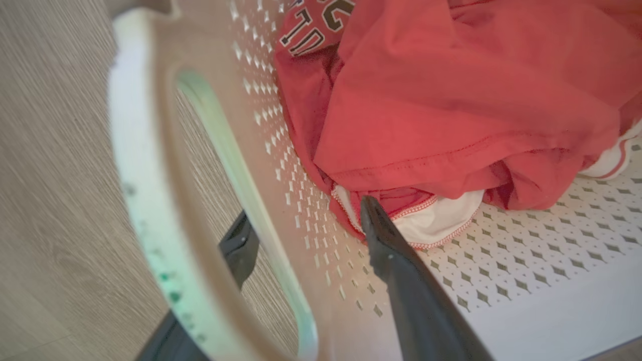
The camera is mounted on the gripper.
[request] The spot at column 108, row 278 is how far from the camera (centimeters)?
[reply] About 24.4 centimeters.
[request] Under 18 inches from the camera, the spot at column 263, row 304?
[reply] yes
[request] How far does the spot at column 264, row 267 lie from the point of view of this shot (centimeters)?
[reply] Estimated at 24.8 centimeters.
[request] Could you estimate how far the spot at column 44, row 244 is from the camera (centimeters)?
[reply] Around 22.9 centimeters.
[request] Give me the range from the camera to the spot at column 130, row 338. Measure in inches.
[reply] I'd estimate 10.7 inches.
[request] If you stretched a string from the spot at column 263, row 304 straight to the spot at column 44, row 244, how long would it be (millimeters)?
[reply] roughly 226 millimeters
